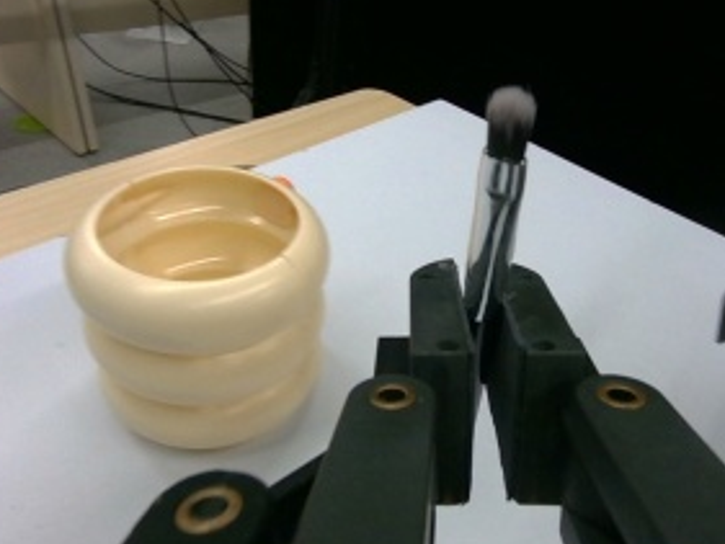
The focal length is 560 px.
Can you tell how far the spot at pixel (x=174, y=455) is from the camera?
It's about 26.2cm away.
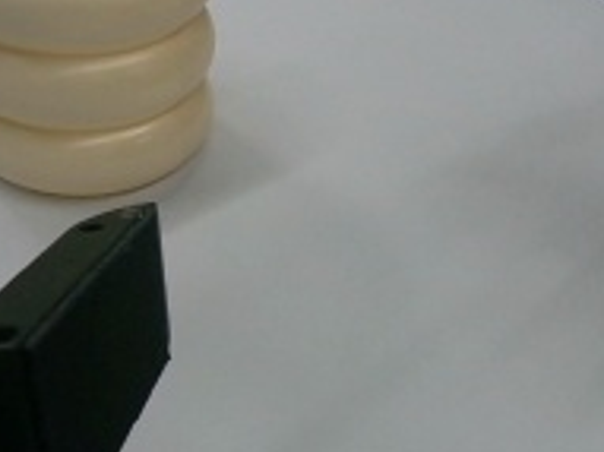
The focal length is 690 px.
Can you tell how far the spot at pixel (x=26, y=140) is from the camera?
It's about 25.6cm away.
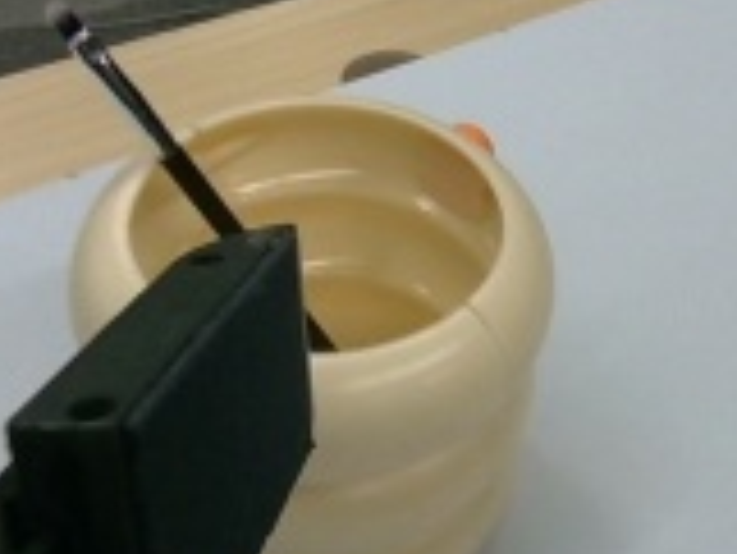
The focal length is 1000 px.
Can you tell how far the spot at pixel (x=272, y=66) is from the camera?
It's about 46.4cm away.
